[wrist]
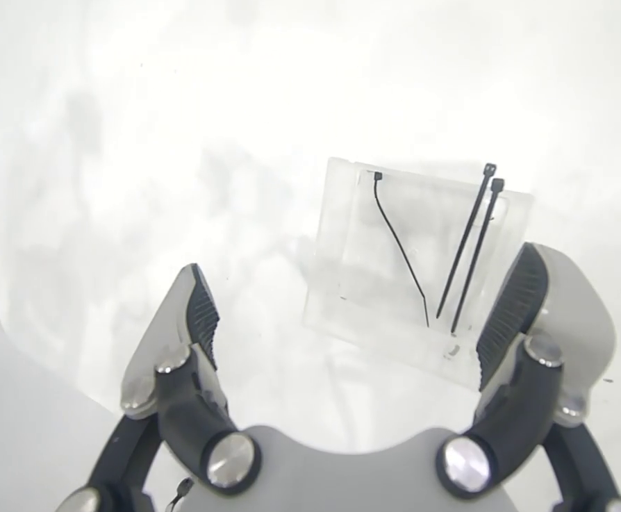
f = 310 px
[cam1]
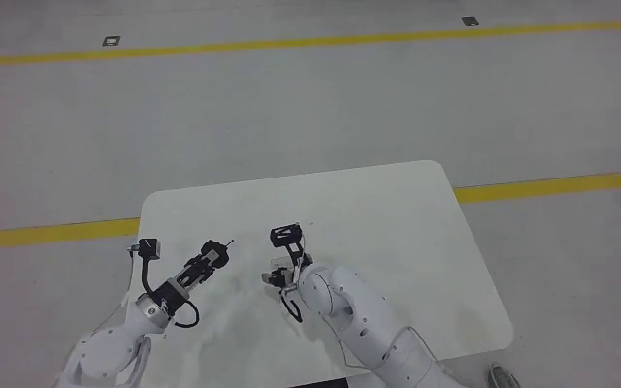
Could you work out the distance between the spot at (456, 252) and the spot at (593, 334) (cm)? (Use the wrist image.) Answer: roughly 10.0 cm
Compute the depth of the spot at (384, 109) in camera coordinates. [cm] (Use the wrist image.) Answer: roughly 16.7 cm
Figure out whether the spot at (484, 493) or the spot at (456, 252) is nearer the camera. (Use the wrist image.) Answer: the spot at (484, 493)
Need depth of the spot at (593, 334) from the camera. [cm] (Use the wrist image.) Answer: roughly 6.7 cm
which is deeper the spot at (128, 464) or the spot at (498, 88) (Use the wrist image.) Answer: the spot at (498, 88)
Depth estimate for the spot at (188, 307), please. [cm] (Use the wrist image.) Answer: roughly 10.3 cm
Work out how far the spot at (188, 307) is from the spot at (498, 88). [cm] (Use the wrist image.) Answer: roughly 17.0 cm
